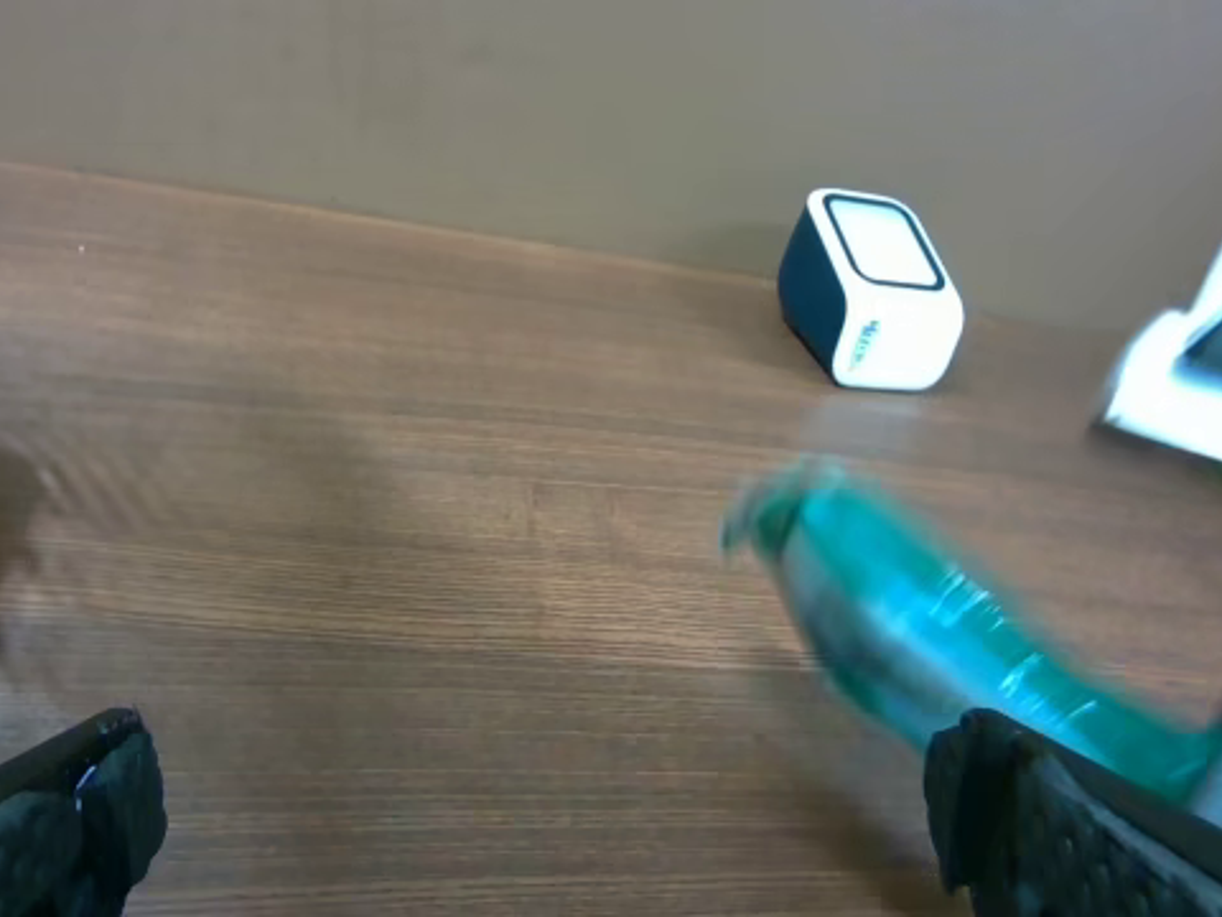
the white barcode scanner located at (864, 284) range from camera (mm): 509
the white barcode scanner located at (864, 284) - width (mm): 117
